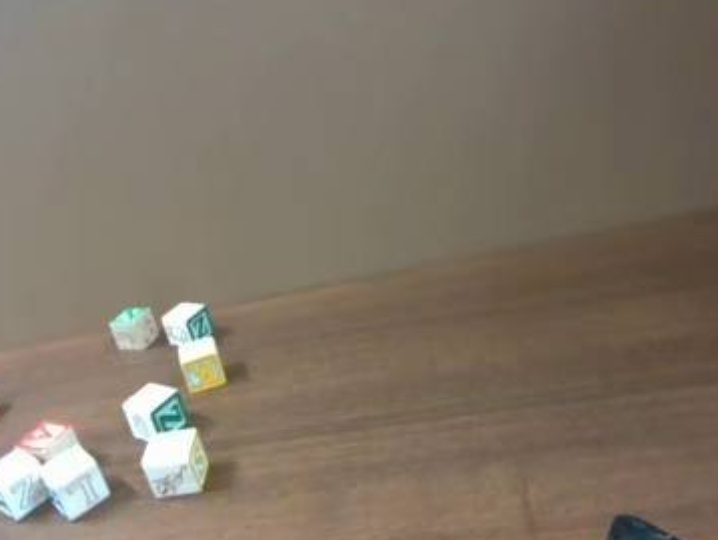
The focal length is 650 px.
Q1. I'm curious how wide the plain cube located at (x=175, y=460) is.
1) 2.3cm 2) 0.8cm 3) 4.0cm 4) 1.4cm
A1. 3

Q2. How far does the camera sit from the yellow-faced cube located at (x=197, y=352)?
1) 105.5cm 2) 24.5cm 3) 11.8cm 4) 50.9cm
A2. 4

